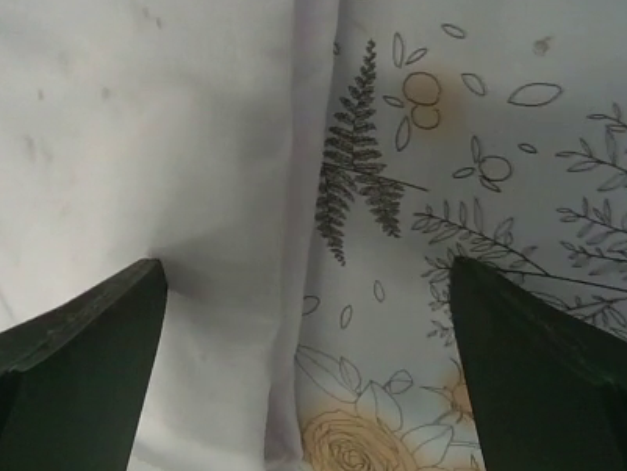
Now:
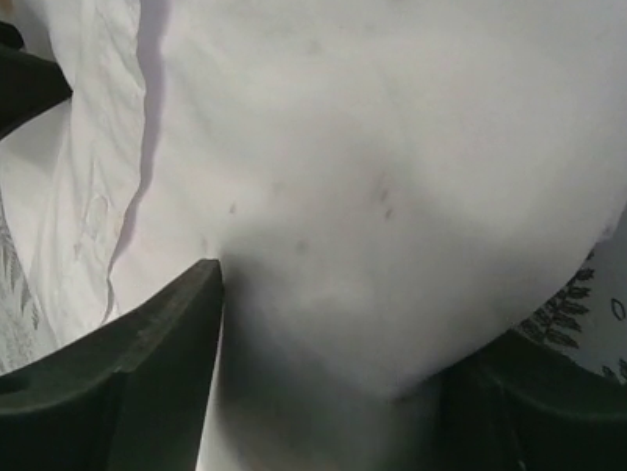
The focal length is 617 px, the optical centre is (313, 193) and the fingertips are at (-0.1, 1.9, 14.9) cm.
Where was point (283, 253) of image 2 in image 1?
[95, 107]
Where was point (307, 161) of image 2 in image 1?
[78, 21]
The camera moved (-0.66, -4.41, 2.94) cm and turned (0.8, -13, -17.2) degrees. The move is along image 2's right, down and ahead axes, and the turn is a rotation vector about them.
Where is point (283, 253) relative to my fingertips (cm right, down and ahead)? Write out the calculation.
Match in image 1: (95, 107)
Lens distortion: small
Corrected for the turn = (95, 107) rotated by (-0.8, 13, 17.2) degrees = (273, 82)
Shift in y = 82 − 253 = -171 px
Pixels from centre = 82 − 193 = -111 px
Depth = (focal length × move down − pixels from centre × move ahead) ÷ shift = (617 × (-4.41) − (-111) × 2.94) ÷ (-171) = (-2720.97 − (-326.34)) ÷ (-171) = -2394.63 ÷ (-171) = 14.0 cm
Right of the camera = (x − centre x) × depth ÷ focal length = (283 − 313) × 14.0 ÷ 617 = -0.7 cm
Down from the camera = (y − centre y) × depth ÷ focal length = (253 − 193) × 14.0 ÷ 617 = 1.4 cm
From the fingertips = (right, down, depth) − fingertips = (-0.7, 1.4, 14.0) − (-0.1, 1.9, 14.9) = (-0.6, -0.5, -0.9) cm
Between the fingers? maybe
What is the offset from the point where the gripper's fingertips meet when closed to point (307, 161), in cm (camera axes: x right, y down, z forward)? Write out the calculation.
Match in image 1: (78, 21)
Lens distortion: small
Corrected for the turn = (78, 21) rotated by (-0.8, 13, 17.2) degrees = (282, 0)
Shift in y = 0 − 161 = -161 px
Pixels from centre = 0 − 193 = -193 px
Depth = (focal length × move down − pixels from centre × move ahead) ÷ shift = (617 × (-4.41) − (-193) × 2.94) ÷ (-161) = (-2720.97 − (-567.42)) ÷ (-161) = -2153.55 ÷ (-161) = 13.4 cm
Right of the camera = (x − centre x) × depth ÷ focal length = (307 − 313) × 13.4 ÷ 617 = -0.1 cm
Down from the camera = (y − centre y) × depth ÷ focal length = (161 − 193) × 13.4 ÷ 617 = -0.7 cm
From the fingertips = (right, down, depth) − fingertips = (-0.1, -0.7, 13.4) − (-0.1, 1.9, 14.9) = (0.0, -2.6, -1.5) cm
Between the fingers? no
